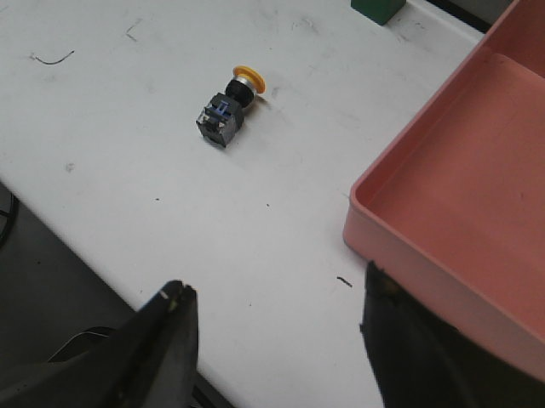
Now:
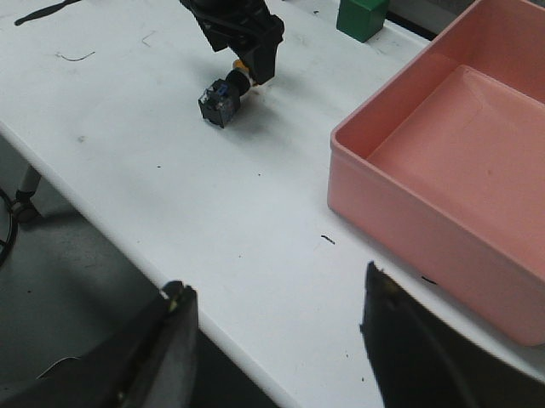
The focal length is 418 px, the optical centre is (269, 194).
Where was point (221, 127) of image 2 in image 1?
[223, 146]
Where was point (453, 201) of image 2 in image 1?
[482, 233]
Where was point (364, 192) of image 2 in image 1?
[386, 248]
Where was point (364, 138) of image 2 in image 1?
[386, 170]
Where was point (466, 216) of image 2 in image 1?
[495, 250]
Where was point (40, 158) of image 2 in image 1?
[25, 193]
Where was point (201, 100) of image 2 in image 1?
[199, 121]
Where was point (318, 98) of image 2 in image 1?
[330, 102]
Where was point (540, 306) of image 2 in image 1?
out of view
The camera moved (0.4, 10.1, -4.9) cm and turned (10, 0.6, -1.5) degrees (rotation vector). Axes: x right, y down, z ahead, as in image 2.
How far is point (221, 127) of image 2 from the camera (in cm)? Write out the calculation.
Same point in image 1: (223, 146)
Lens distortion: small
Without the rotation = (223, 146) rotated by (-10, -0.6, 1.5) degrees = (219, 218)
Shift in y = 218 - 127 = 91 px
Pixels from centre = 218 - 194 = 24 px
Depth = (focal length · move down - pixels from centre · move ahead) / shift = (418 · 10.1 - 24 · (-4.9)) / 91 = (4221.8 - (-117.6)) / 91 = 4339.4 / 91 = 47.7 cm
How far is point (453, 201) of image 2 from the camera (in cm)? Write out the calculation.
Same point in image 1: (482, 233)
Lens distortion: small
Without the rotation = (482, 233) rotated by (-10, -0.6, 1.5) degrees = (481, 314)
Shift in y = 314 - 201 = 113 px
Pixels from centre = 314 - 194 = 120 px
Depth = (focal length · move down - pixels from centre · move ahead) / shift = (418 · 10.1 - 120 · (-4.9)) / 113 = (4221.8 - (-588)) / 113 = 4809.8 / 113 = 42.6 cm
